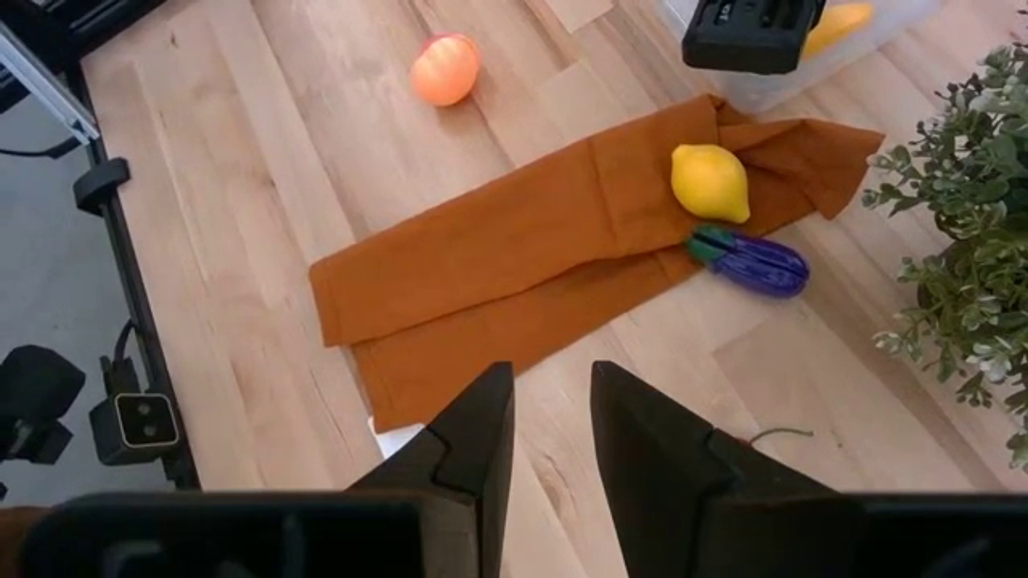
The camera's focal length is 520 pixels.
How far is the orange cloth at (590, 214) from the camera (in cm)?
38.0
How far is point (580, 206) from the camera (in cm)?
36.7
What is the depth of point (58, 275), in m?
0.493
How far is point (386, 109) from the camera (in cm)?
44.4
